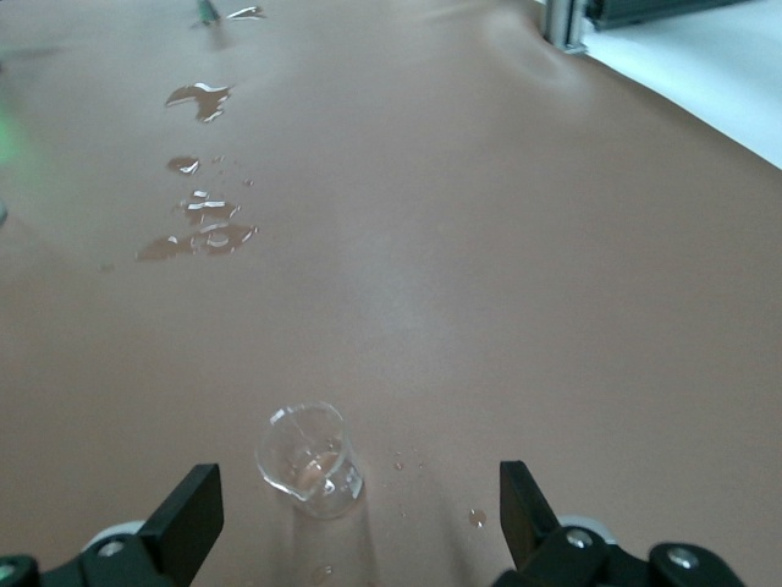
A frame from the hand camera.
How far is the fingertip position from the cup?
(A) 6.6 inches
(B) 4.4 inches
(A)
